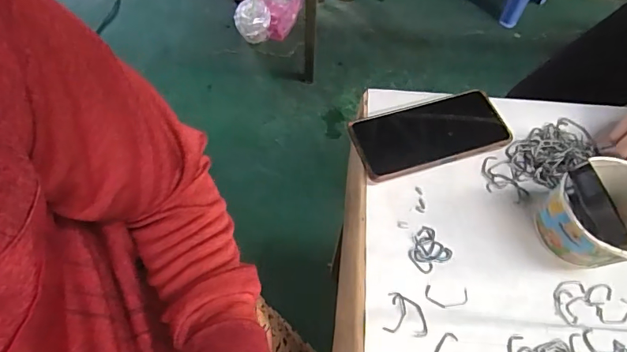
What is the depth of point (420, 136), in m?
0.49
